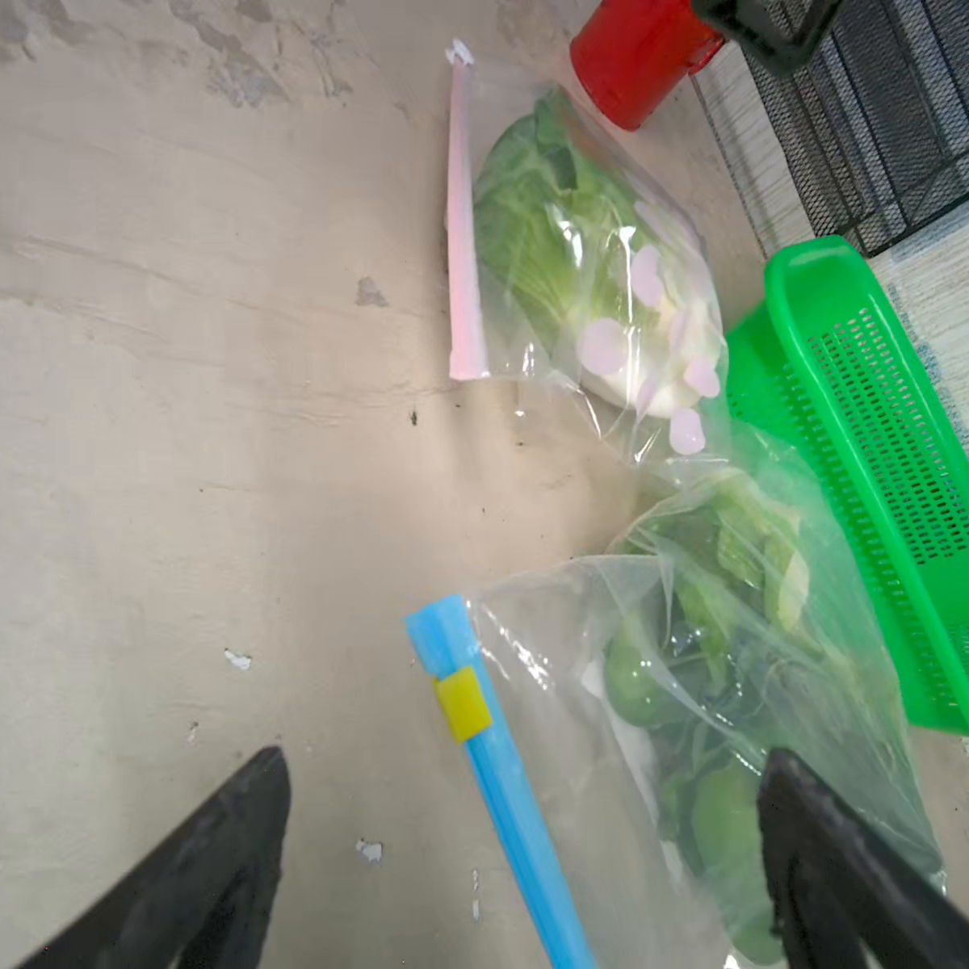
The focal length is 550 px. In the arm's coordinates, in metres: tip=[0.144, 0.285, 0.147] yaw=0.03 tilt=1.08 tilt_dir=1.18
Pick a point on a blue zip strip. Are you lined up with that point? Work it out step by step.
Blue zip strip: pixel (441, 631)
Where the gripper would land, going straight down: (293, 783)
Error right in the image ≈ -0.004 m
Error up in the image ≈ 0.031 m
Image right, in the arm's axes = (cos(yaw), sin(yaw)) = (cos(0.03), sin(0.03)) = (1.000, 0.030)
Image up, in the arm's axes = (-sin(yaw), cos(yaw)) = (-0.030, 1.000)
Move = error right · image right + error up · image up = -0.004 · (1.000, 0.030) + 0.031 · (-0.030, 1.000) = (-0.005, 0.031) m
New position = tip + move = (0.144, 0.285) + (-0.005, 0.031) = (0.139, 0.316) m
Length of the move = √((-0.005)² + 0.031²) = 0.031 m
Lined up (within 0.02 m)? 0.031 ≥ 0.02, so no
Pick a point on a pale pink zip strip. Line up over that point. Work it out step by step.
Pale pink zip strip: pixel (467, 337)
Where the gripper would land, going straight down: (293, 783)
Error right in the image ≈ 0.011 m
Error up in the image ≈ 0.138 m
Image right, in the arm's axes = (cos(yaw), sin(yaw)) = (cos(0.03), sin(0.03)) = (1.000, 0.030)
Image up, in the arm's axes = (-sin(yaw), cos(yaw)) = (-0.030, 1.000)
Move = error right · image right + error up · image up = 0.011 · (1.000, 0.030) + 0.138 · (-0.030, 1.000) = (0.007, 0.138) m
New position = tip + move = (0.144, 0.285) + (0.007, 0.138) = (0.151, 0.423) m
Length of the move = √(0.007² + 0.138²) = 0.138 m
Lined up already (within 0.02 m)? 0.138 ≥ 0.02, so no
